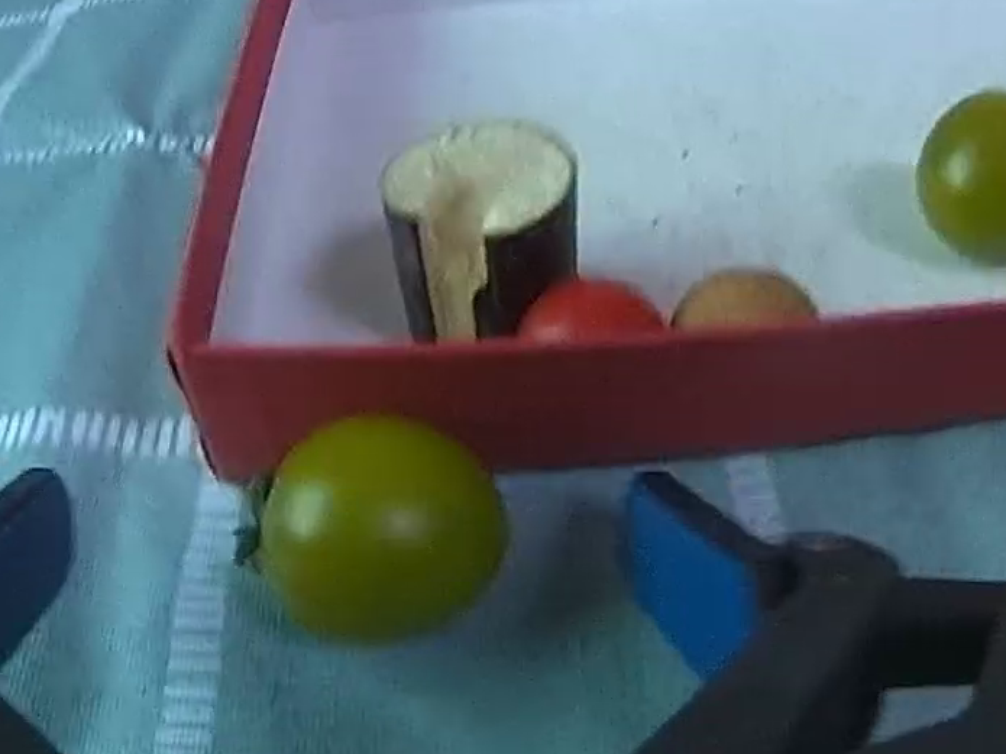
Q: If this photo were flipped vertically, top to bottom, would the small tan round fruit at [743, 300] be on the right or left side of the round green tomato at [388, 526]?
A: right
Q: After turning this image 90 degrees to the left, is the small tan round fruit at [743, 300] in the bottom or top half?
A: top
